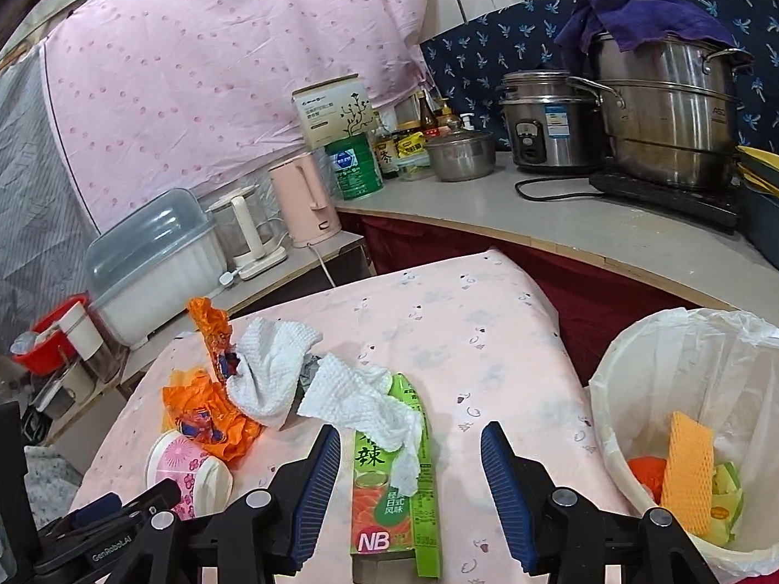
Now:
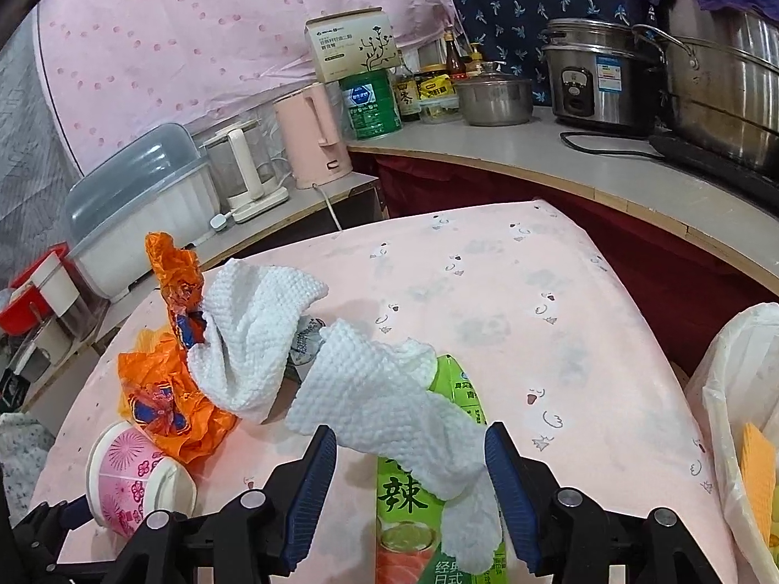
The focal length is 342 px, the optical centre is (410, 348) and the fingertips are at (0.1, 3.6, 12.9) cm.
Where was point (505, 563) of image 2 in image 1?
[431, 494]
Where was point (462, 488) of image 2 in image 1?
[399, 442]
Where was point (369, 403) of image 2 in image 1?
[346, 400]
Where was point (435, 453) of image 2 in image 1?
[383, 425]
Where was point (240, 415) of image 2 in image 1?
[265, 423]
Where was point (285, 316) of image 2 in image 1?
[295, 354]
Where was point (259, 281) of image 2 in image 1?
[276, 331]
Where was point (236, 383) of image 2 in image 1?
[264, 398]
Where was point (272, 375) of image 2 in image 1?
[288, 391]
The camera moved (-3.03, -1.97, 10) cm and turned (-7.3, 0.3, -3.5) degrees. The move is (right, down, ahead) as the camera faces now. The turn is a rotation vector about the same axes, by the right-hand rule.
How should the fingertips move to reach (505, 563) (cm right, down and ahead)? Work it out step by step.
Match in image 1: (431, 494)
Lens distortion: too large to triangulate
Depth by eye ≈ 11.5 cm
Right of the camera ≈ 3.8 cm
Down from the camera ≈ 8.8 cm
From the fingertips = (right, down, depth) - fingertips = (3.8, 8.8, 11.5) - (0.1, 3.6, 12.9) = (3.7, 5.2, -1.4) cm
Between the fingers? no
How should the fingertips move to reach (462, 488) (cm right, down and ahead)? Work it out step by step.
Match in image 1: (399, 442)
Lens distortion: small
With the camera's turn undone = (399, 442) rotated by (7.3, -0.3, 3.5) degrees = (393, 396)
Disparity in y = 396 - 488 = -92 px
Pixels from centre = 396 - 348 = 48 px
Depth = (focal length · move down - pixels from centre · move ahead) / disparity = (342 · (-1.97) - 48 · 10) / (-92) = (-673.74 - 480) / (-92) = -1153.74 / (-92) = 12.5 cm
Right of the camera ≈ 2.0 cm
Down from the camera ≈ 5.5 cm
From the fingertips = (right, down, depth) - fingertips = (2.0, 5.5, 12.5) - (0.1, 3.6, 12.9) = (1.9, 1.9, -0.4) cm
Between the fingers? maybe
